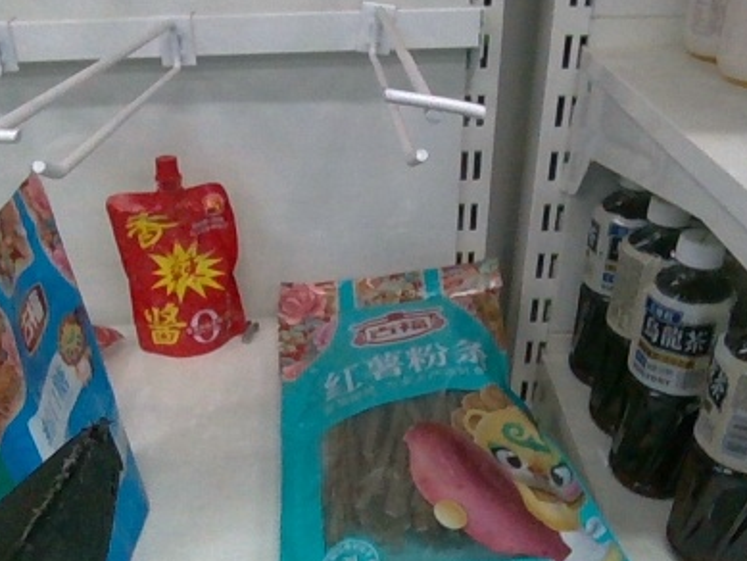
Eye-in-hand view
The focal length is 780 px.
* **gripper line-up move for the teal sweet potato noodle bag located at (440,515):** right: 1.6 in, down: 10.8 in
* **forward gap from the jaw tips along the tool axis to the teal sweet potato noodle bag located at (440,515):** 9.5 in
